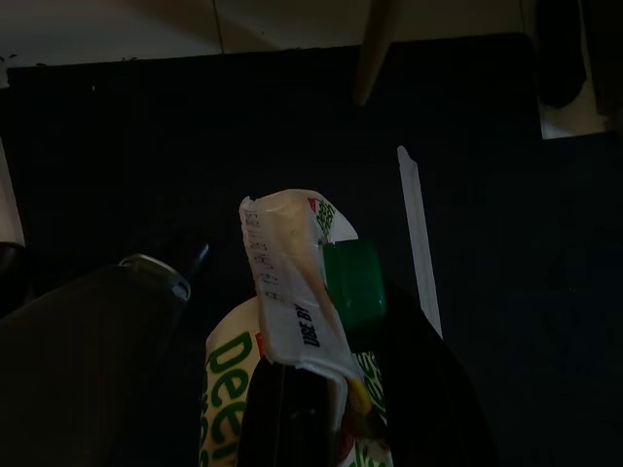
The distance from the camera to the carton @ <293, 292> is 72 mm.
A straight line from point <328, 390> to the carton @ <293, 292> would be 18 mm long.
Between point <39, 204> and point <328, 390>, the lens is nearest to point <328, 390>.
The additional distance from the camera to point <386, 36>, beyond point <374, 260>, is 395 mm.
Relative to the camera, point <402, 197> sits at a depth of 705 mm.
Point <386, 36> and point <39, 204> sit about 581 mm from each other.
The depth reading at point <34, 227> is 609 mm.
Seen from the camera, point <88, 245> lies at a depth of 625 mm.
